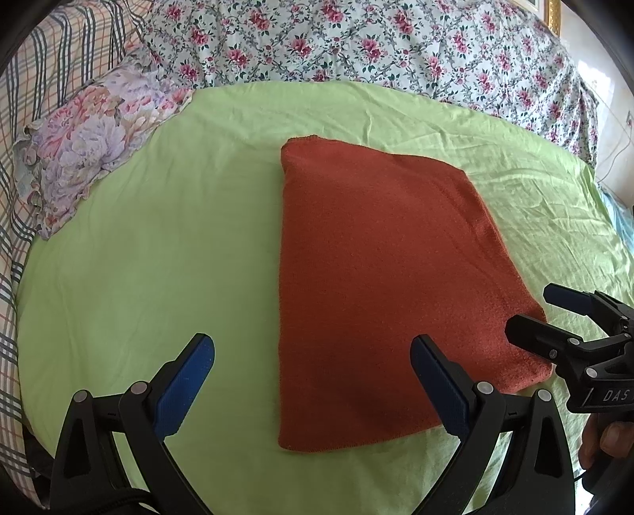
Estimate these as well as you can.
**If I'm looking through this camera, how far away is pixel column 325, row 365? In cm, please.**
16 cm

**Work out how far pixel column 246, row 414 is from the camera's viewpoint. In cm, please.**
15 cm

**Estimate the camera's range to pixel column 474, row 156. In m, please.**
0.34 m

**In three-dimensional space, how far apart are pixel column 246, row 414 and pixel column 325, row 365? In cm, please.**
7 cm

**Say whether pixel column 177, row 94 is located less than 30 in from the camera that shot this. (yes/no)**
yes

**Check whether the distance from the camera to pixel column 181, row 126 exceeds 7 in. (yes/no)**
yes

